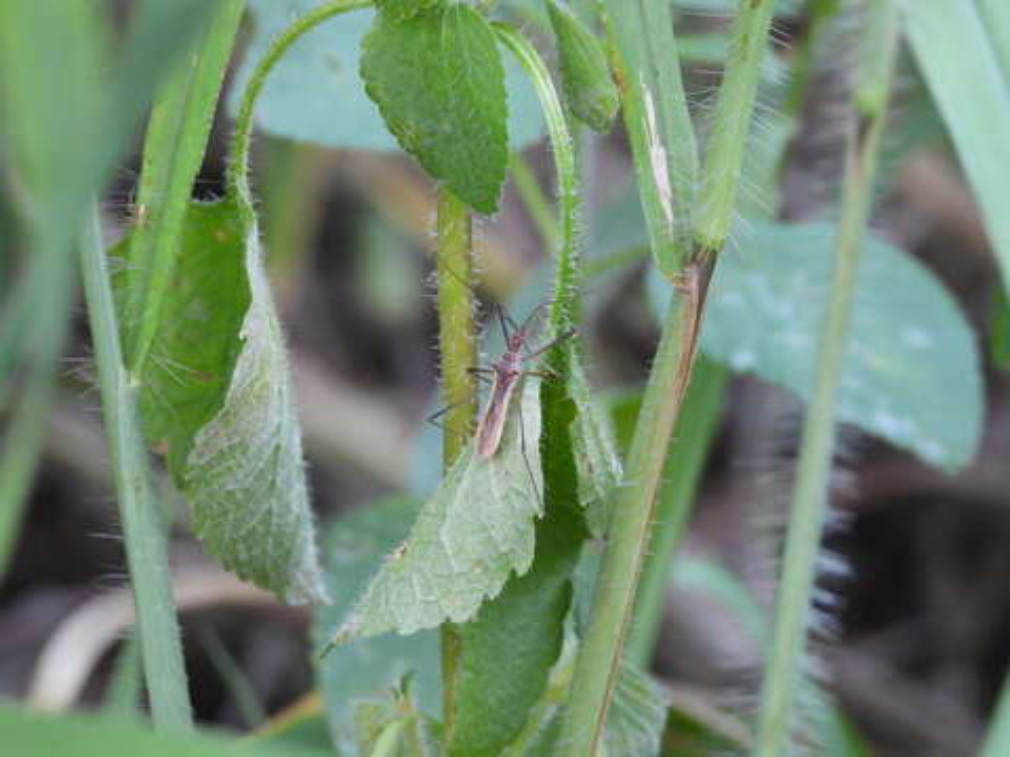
[INFO] 3D distance between the point at 524,621 and the assassin bug at 506,377: 0.02m.
[INFO] the grass blade at 135,499 distance from lens: 0.22m.
[INFO] proximity winner the assassin bug at 506,377 vs the point at 813,478: The assassin bug at 506,377.
[INFO] camera-to-green stem at 453,373 distance: 0.23m.
[INFO] the point at 554,585 camera depth: 0.22m.
